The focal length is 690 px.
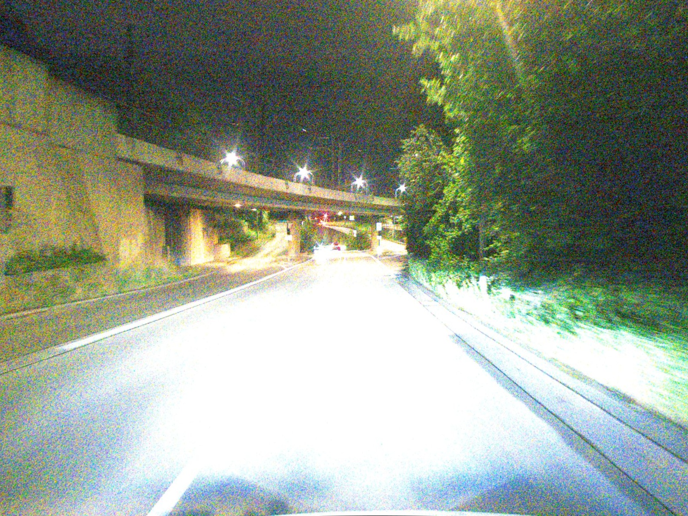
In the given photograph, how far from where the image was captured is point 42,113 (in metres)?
23.2

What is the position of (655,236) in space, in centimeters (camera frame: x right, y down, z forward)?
(502, -33, 1099)

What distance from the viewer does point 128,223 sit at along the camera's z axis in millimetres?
32222

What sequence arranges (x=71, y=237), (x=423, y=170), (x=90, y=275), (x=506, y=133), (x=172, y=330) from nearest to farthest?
(x=506, y=133)
(x=172, y=330)
(x=90, y=275)
(x=71, y=237)
(x=423, y=170)

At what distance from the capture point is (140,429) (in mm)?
6170

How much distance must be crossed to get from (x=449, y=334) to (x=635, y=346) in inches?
263

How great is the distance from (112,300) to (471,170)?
13.7 meters

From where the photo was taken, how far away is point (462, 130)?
13279mm

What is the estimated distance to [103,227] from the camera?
92.2 ft

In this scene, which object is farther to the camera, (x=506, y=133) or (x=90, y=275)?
(x=90, y=275)

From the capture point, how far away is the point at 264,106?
68.5 m

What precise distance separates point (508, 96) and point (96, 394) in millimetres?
6993

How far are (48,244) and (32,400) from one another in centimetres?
1760

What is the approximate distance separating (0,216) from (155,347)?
9.87 meters

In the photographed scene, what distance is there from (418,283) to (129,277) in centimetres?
1183

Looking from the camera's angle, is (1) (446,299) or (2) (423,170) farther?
(2) (423,170)

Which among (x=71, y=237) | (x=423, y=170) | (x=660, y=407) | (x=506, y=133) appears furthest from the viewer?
(x=423, y=170)

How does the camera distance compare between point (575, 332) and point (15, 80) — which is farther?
point (15, 80)

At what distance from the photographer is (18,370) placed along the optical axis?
911 cm

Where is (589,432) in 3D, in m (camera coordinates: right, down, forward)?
(2.15, 1.46, 5.99)

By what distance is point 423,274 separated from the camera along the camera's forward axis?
99.8 feet

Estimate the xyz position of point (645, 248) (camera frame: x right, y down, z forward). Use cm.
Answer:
(513, -15, 1159)

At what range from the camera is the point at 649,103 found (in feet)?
27.6
